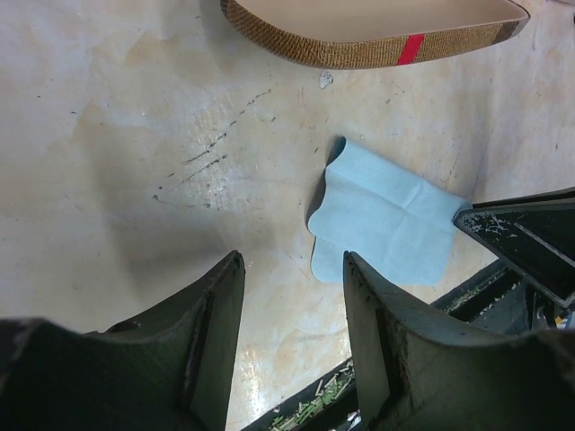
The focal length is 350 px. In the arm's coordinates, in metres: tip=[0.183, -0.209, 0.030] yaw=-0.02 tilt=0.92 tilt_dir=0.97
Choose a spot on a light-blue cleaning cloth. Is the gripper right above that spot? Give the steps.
Light-blue cleaning cloth: at (380, 211)
Where the gripper would land: (267, 251)
Error right in the picture ≈ 0.079 m
Error up in the picture ≈ 0.013 m
Picture right, in the arm's axes = (cos(yaw), sin(yaw)) = (cos(-0.02), sin(-0.02)) = (1.000, -0.020)
Picture up, in the arm's axes = (-sin(yaw), cos(yaw)) = (0.020, 1.000)
Move = error right × picture right + error up × picture up = 0.079 × (1.000, -0.020) + 0.013 × (0.020, 1.000) = (0.079, 0.011) m
Target = tip + move = (0.183, -0.209) + (0.079, 0.011) = (0.262, -0.198) m
Length of the move = √(0.079² + 0.011²) = 0.080 m
Lined up (within 0.02 m)? 0.080 ≥ 0.02, so no
